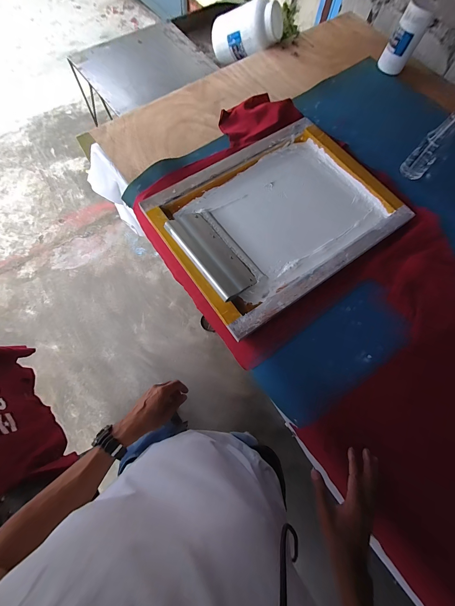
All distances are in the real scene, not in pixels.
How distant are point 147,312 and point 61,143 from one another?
1632 mm

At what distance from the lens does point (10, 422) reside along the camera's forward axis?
822 millimetres

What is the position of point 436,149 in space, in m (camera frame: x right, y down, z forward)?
(0.585, -0.431, 0.702)

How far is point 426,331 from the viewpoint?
1.982 ft

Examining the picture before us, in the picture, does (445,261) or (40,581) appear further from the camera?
(445,261)

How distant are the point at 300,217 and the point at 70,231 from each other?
1674mm

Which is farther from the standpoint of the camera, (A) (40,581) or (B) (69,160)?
(B) (69,160)

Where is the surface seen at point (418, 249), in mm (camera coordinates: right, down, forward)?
(497, -139, 652)

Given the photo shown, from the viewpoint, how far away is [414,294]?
61.7cm

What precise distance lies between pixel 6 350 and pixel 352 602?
126.4 cm

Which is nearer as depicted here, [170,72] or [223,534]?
[223,534]

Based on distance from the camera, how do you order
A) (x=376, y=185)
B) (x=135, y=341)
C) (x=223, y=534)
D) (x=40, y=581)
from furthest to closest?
(x=135, y=341) > (x=376, y=185) > (x=223, y=534) > (x=40, y=581)

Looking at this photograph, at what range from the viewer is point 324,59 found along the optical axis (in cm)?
98.8

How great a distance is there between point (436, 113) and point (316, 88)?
1.325 ft

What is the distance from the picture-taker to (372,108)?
856 millimetres

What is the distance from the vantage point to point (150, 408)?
515 mm

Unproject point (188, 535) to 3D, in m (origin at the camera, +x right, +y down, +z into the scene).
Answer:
(-0.036, 0.214, 0.231)

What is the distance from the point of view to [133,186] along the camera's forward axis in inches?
29.54

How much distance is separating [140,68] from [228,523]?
4.685 ft

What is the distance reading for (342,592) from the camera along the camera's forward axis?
0.396m

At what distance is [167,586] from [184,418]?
1317mm

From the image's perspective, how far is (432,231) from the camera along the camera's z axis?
666 mm

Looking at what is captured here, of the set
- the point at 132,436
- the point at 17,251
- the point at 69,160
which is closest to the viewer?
the point at 132,436
